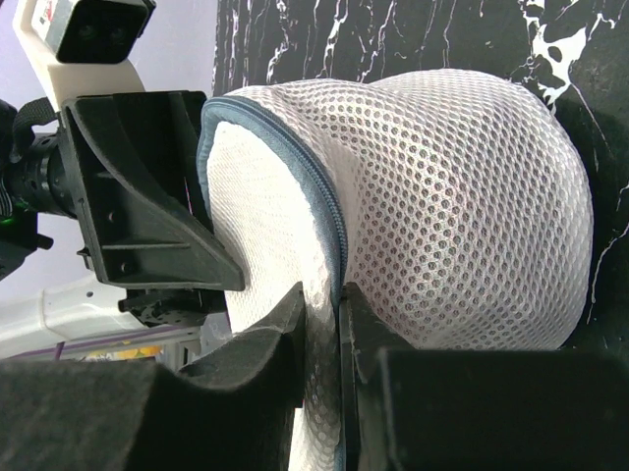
Please find the distance between the zip at pixel (x=262, y=115) and the gripper's fingertips. Give it in inches. Return JSON. Answer: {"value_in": 2.4}
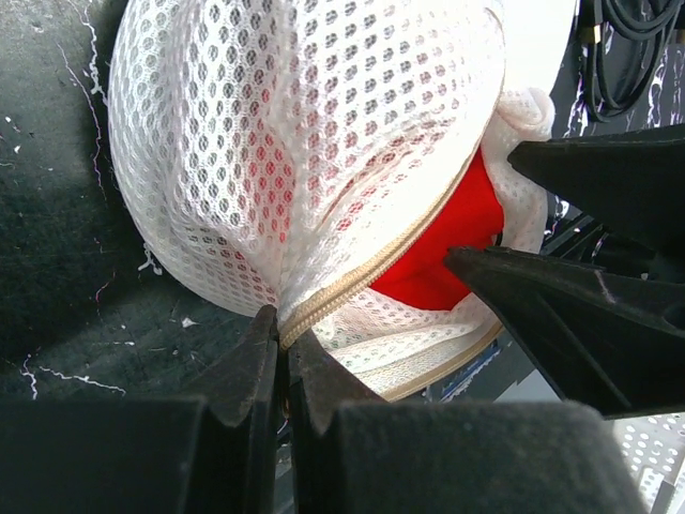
Please find the distance between the bag at pixel (x=308, y=112) and the gripper's fingertips. Give it in inches. Return JSON. Answer: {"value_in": 2.6}
